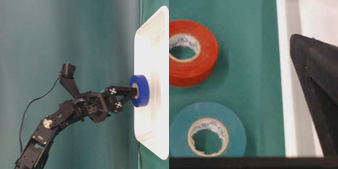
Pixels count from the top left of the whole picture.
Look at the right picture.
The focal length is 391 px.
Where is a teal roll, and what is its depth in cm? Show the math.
Position in the image: (206, 133)
Opposite edges: (169, 129), (245, 129)
Size in the image = 245 − 169 = 76 px
Actual size ≈ 6.8 cm
Distance from the camera = focal length × actual size / size in the image = 391 × 6.8 / 76 = 35.0 cm
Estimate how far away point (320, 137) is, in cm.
12.3
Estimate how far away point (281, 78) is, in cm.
37.7
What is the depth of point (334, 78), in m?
0.107
